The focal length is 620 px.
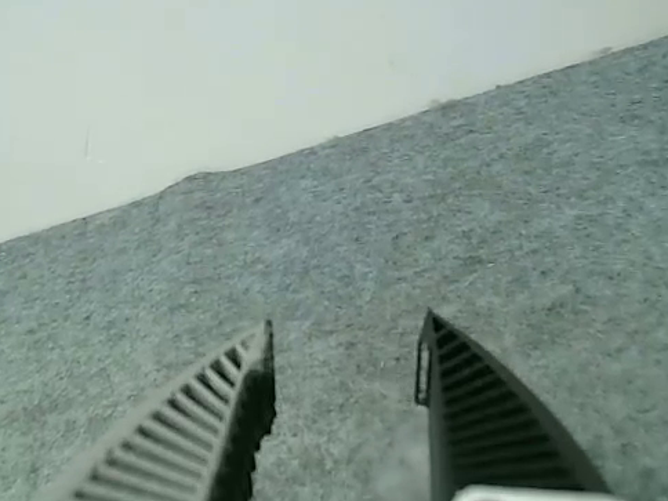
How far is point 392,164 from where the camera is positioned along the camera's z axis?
1.323 feet

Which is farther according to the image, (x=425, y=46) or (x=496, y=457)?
(x=425, y=46)

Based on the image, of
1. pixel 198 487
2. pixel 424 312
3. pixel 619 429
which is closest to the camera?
pixel 198 487

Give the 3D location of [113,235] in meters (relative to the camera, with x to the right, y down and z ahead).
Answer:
(-0.153, -0.011, 0.433)

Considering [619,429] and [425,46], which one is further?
[425,46]

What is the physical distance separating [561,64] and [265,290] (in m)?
0.273

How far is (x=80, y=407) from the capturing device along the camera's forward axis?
0.307 metres

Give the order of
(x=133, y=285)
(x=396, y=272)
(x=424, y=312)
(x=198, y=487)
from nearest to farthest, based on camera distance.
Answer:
(x=198, y=487)
(x=424, y=312)
(x=396, y=272)
(x=133, y=285)

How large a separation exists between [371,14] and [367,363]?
0.246 meters

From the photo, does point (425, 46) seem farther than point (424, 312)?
Yes

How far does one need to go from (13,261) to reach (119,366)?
0.176m

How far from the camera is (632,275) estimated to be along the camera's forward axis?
27.4 cm

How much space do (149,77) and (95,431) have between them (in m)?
0.237

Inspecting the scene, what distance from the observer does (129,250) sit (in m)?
0.410

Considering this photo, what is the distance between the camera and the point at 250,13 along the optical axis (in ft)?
1.315

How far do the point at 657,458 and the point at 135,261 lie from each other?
306mm

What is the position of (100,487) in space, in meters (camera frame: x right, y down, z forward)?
(-0.031, 0.031, 0.083)

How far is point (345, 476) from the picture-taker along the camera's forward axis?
0.237 meters

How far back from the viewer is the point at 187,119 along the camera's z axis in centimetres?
43.7

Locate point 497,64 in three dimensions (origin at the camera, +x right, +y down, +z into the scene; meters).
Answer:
(0.116, -0.132, 0.437)

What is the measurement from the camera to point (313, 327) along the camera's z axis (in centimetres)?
30.4

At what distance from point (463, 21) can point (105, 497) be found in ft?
1.321

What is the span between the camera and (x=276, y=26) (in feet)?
1.336
